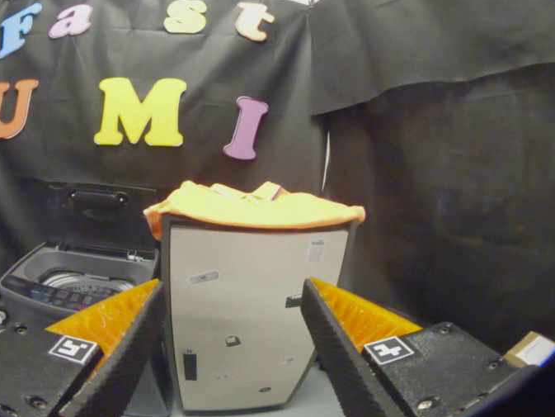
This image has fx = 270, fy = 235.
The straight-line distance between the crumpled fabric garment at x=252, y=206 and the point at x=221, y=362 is 450 millimetres.
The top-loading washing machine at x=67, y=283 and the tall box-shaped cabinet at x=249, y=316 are 553 millimetres apart.
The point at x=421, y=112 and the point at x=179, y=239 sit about 704 millimetres from each other.
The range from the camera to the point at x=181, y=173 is 1005 millimetres.
